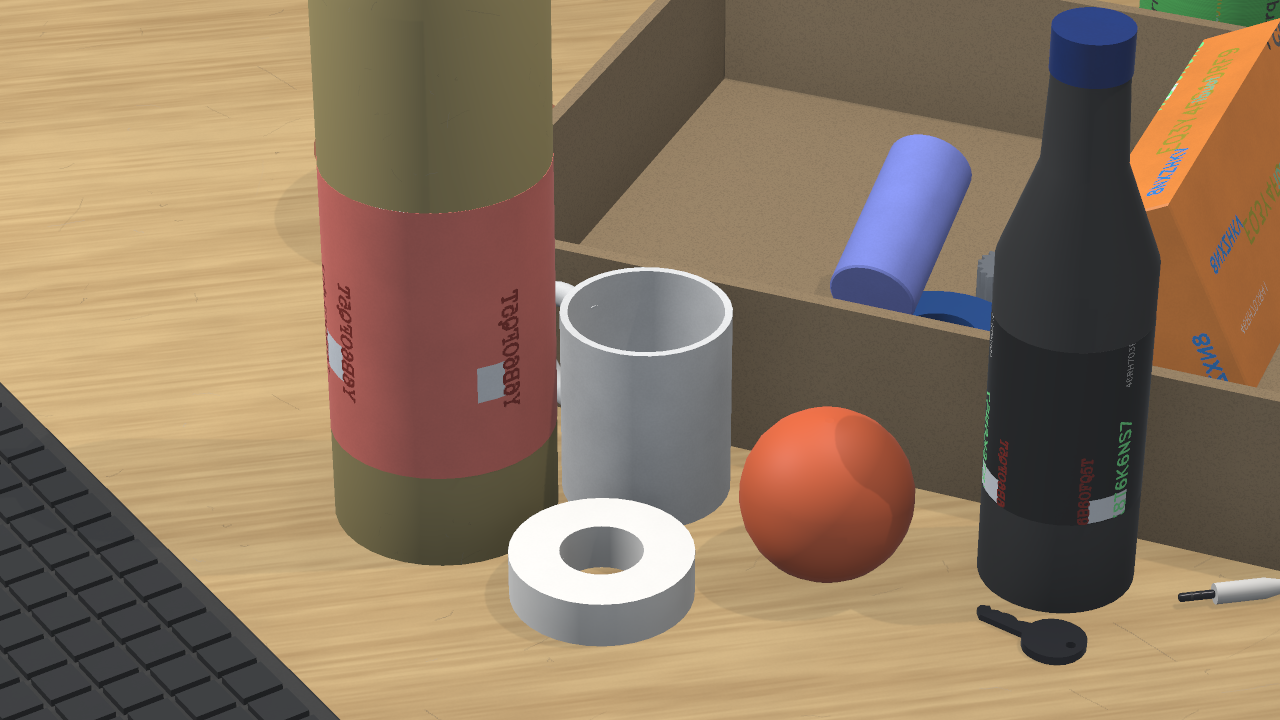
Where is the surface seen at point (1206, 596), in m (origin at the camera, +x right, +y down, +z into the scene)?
(0.213, 0.089, 1.367)

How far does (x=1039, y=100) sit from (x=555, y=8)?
268 mm

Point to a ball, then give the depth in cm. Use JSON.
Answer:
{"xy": [827, 494], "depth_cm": 134.1}

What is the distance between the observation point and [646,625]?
1.349 metres

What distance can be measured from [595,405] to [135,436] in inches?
8.05

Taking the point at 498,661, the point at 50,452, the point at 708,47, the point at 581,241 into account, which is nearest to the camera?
the point at 498,661

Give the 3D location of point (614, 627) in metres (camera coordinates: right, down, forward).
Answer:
(-0.009, 0.099, 1.344)

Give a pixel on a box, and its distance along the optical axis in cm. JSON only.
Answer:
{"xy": [1217, 208], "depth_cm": 146.9}

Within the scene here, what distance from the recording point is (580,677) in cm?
133.2

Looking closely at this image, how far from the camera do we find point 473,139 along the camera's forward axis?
1299 millimetres

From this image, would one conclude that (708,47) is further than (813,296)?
Yes

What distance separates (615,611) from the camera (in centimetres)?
134.0

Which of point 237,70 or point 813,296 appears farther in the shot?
point 237,70

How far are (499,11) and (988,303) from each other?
0.323 m

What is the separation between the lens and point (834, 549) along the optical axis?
4.420 ft

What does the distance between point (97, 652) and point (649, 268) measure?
0.269 meters

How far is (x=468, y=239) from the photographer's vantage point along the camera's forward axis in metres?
1.320

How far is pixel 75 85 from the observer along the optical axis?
1.733m

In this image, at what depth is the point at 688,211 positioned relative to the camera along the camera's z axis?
1.622m
